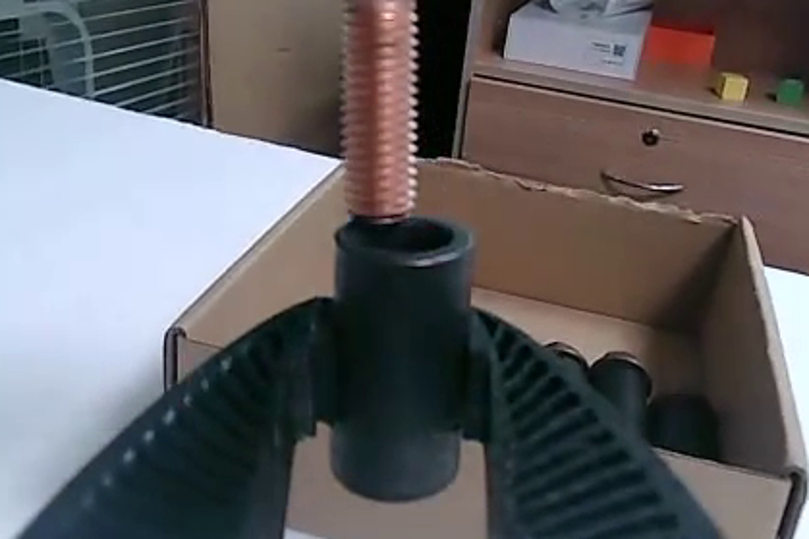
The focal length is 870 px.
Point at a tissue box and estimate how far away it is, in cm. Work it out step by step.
Location: (584, 33)
Edge pixels: (508, 30), (642, 45)
Size in pixels = √((642 - 508)² + (45 - 30)²) = 135 px
Actual size ≈ 16.2 cm
Distance = focal length · actual size / size in pixels = 870 · 16.2 / 135 = 104.4 cm
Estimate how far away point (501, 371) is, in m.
0.115
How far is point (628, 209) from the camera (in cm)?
31.7
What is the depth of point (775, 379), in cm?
21.1
